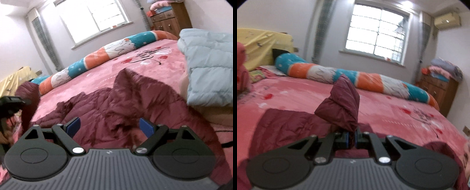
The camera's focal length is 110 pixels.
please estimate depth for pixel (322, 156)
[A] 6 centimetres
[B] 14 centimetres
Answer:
A
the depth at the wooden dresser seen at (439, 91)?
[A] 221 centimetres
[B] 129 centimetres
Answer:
B
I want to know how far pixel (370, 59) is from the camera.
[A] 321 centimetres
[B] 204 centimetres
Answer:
B
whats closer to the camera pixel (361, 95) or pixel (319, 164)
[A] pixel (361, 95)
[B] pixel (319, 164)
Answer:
B
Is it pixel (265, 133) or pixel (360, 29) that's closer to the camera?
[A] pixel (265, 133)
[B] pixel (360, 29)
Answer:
A
